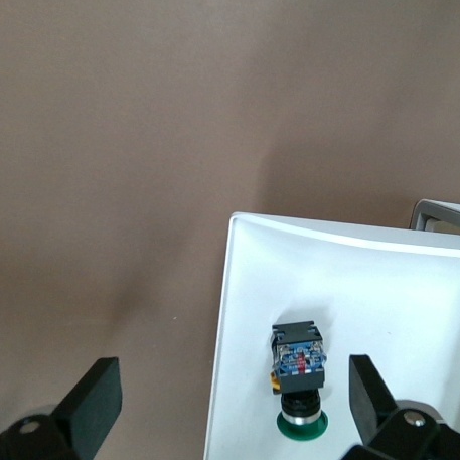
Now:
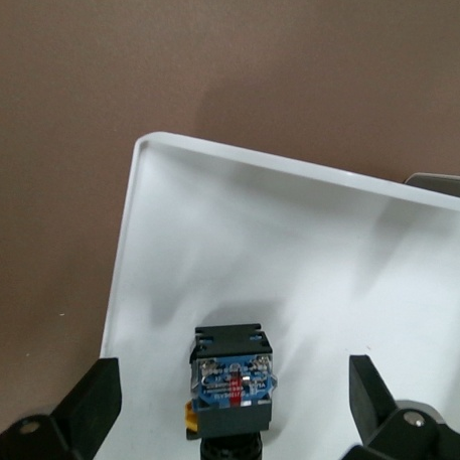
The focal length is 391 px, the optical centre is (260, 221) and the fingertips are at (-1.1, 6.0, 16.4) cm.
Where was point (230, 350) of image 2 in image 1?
[296, 339]
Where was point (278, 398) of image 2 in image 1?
[328, 367]
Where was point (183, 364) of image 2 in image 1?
[267, 351]
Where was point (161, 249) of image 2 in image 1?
[250, 280]
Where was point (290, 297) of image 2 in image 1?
[333, 303]
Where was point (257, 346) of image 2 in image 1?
[312, 336]
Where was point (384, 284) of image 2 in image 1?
[396, 292]
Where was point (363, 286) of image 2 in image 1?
[382, 294]
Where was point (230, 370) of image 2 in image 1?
[297, 352]
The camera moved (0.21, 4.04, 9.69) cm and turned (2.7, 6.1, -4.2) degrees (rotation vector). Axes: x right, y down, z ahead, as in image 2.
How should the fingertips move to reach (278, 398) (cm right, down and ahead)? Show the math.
Match in image 1: (328, 367)
Lens distortion: small
Without the rotation = (328, 367) rotated by (-2.7, -6.1, 4.2) degrees = (275, 390)
Parallax in y = 390 - 398 = -8 px, too small to triangulate
Depth by eye ≈ 20.2 cm
Right of the camera = (x - centre x) · depth / focal length = (278 - 260) · 20.2 / 391 = 0.9 cm
Down from the camera = (y - centre y) · depth / focal length = (398 - 221) · 20.2 / 391 = 9.1 cm
From the fingertips = (right, down, depth) - fingertips = (0.9, 9.1, 20.2) - (-1.1, 6.0, 16.4) = (2.0, 3.1, 3.8) cm
Between the fingers? no
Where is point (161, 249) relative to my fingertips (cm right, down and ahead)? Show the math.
Match in image 1: (250, 280)
Lens distortion: small
Without the rotation = (250, 280) rotated by (-2.7, -6.1, 4.2) degrees = (203, 297)
Parallax in y = 297 - 249 = 48 px
Pixels from centre = 297 - 221 = 76 px
Depth = (focal length · move down - pixels from centre · move ahead) / parallax = (391 · 4.04 - 76 · 9.69) / 48 = (1579.64 - 736.44) / 48 = 843.2 / 48 = 17.6 cm
Right of the camera = (x - centre x) · depth / focal length = (161 - 260) · 17.6 / 391 = -4.5 cm
Down from the camera = (y - centre y) · depth / focal length = (249 - 221) · 17.6 / 391 = 1.3 cm
From the fingertips = (right, down, depth) - fingertips = (-4.5, 1.3, 17.6) - (-1.1, 6.0, 16.4) = (-3.4, -4.7, 1.2) cm
Between the fingers? no
